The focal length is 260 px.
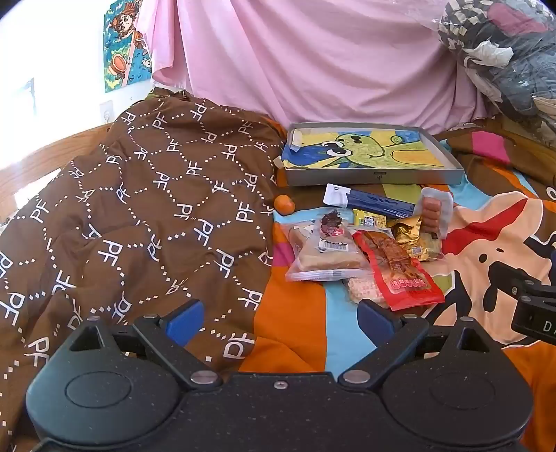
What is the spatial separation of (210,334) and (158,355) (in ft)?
0.531

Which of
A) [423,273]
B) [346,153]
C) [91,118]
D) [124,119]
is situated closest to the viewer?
[423,273]

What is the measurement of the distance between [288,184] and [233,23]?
466mm

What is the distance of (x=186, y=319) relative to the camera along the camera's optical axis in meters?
0.111

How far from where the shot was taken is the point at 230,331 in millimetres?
221

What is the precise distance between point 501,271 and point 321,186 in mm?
345

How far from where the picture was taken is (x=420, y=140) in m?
0.570

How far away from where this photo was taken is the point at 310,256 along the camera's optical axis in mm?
299

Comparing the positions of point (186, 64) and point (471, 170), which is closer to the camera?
point (471, 170)

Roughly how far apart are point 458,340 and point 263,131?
0.520 m

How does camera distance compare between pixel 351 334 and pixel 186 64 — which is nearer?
pixel 351 334

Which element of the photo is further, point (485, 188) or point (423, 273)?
point (485, 188)

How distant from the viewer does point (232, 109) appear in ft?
1.758

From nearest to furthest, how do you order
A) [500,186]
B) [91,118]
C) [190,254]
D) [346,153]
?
[190,254] < [500,186] < [346,153] < [91,118]

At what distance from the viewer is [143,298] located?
0.251 meters

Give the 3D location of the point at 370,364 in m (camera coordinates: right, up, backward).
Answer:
(0.025, -0.036, -0.065)

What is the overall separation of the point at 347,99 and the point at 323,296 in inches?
20.81

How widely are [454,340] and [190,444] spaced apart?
8.4cm

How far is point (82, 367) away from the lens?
0.051 metres

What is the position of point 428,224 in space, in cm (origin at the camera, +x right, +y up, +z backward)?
(22.8, 2.3, -35.5)

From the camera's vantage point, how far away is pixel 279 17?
492 millimetres

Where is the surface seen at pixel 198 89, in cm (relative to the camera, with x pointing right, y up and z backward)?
(-21.4, 38.7, -56.8)

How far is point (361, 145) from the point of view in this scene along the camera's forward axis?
22.31 inches
